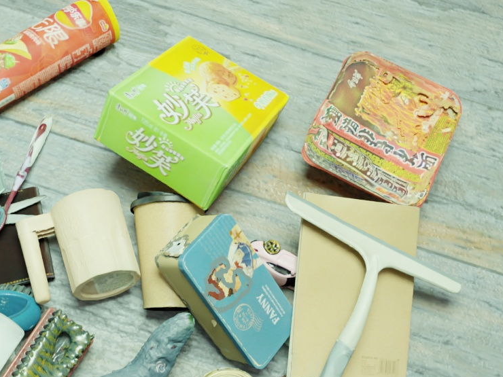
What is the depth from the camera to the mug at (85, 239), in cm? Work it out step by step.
Opposite edges: (68, 195), (98, 300)
True span across the view: about 12.5 cm
Apparent span = sqrt((98 - 68)^2 + (300 - 195)^2) = 109 px
Focal length: about 620 px
Distance = focal length * true span / apparent span = 620 * 12.5 / 109 = 71.1 cm
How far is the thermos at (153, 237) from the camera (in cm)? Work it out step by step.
Opposite edges: (166, 192), (166, 309)
True span across the view: about 13.7 cm
Apparent span = 309 - 192 = 117 px
Distance = focal length * true span / apparent span = 620 * 13.7 / 117 = 72.6 cm
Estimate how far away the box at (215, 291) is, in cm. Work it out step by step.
Opposite edges: (183, 228), (277, 351)
True span across the view: about 17.2 cm
Apparent span = sqrt((277 - 183)^2 + (351 - 228)^2) = 155 px
Distance = focal length * true span / apparent span = 620 * 17.2 / 155 = 68.8 cm
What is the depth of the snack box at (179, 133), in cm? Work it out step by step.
Opposite edges: (112, 87), (239, 170)
True span across the view: about 18.1 cm
Apparent span = sqrt((239 - 112)^2 + (170 - 87)^2) = 152 px
Distance = focal length * true span / apparent span = 620 * 18.1 / 152 = 73.8 cm
